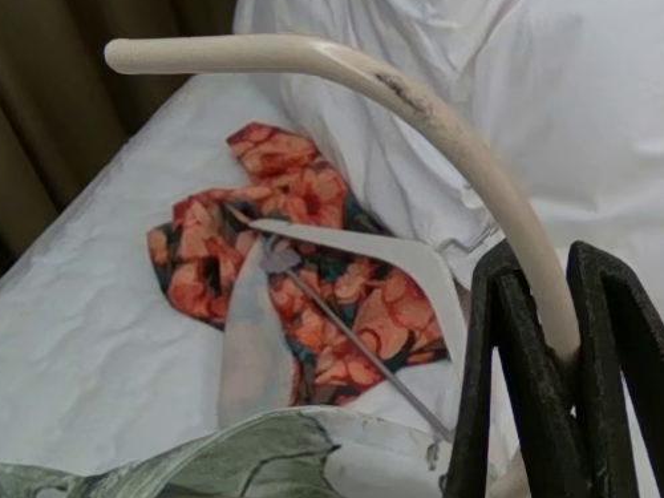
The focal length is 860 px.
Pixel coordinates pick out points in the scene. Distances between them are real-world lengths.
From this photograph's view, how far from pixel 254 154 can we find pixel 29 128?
0.838 meters

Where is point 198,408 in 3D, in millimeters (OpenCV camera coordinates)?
(-139, 172, 950)

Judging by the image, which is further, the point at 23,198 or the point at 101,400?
the point at 23,198

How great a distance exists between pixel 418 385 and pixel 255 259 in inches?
10.11

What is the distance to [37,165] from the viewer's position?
6.133ft

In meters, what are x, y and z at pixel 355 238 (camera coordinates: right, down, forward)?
(0.029, -0.011, 1.002)

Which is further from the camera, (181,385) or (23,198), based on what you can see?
(23,198)

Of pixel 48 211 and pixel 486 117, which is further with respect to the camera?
pixel 48 211

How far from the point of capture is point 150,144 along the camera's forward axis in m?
1.272

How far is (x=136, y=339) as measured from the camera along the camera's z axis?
1029 millimetres

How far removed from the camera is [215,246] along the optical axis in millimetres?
1046

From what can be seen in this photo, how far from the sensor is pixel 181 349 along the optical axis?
1009 mm

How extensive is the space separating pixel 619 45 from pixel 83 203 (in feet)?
2.393

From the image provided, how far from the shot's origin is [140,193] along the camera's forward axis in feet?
3.937

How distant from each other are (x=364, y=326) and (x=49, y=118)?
3.774 feet

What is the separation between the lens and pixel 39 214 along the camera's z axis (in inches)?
73.01

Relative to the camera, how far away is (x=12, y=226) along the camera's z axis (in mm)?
1832
